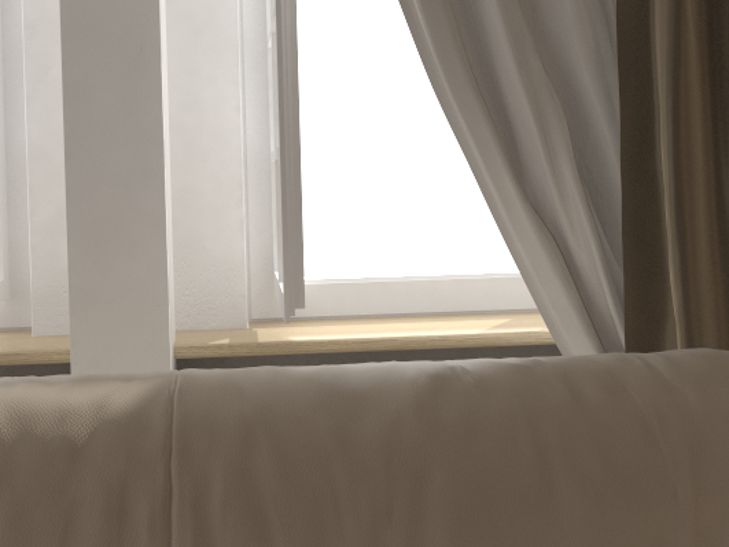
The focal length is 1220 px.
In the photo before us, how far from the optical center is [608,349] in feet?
7.43

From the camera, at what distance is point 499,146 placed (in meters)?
2.15

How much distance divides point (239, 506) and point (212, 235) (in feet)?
4.89

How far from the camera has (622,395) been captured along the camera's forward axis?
1.55 m

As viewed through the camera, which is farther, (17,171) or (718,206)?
(17,171)

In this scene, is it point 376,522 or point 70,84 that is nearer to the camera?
point 376,522

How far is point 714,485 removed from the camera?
58.0 inches

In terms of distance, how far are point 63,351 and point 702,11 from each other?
57.2 inches

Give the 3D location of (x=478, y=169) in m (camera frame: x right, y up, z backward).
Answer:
(0.20, 0.19, -2.19)

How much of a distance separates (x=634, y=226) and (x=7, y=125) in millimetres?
1543

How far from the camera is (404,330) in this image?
108 inches

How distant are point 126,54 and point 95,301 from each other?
0.51 meters

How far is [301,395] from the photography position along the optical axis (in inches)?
60.7

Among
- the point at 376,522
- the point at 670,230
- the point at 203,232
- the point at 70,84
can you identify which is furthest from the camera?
the point at 203,232

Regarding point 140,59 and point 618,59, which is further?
point 140,59

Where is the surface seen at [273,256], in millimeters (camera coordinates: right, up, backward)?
(-218, 42, -2916)

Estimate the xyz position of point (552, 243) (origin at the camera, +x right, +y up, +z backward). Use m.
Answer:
(0.33, 0.05, -2.18)

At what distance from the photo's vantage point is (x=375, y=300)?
3.00 meters

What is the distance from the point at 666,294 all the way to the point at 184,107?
123 cm

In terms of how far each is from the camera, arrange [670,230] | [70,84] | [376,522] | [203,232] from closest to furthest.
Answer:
[376,522], [670,230], [70,84], [203,232]

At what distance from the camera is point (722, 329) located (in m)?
2.10

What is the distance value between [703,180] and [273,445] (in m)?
1.00

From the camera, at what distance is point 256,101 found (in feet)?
9.62
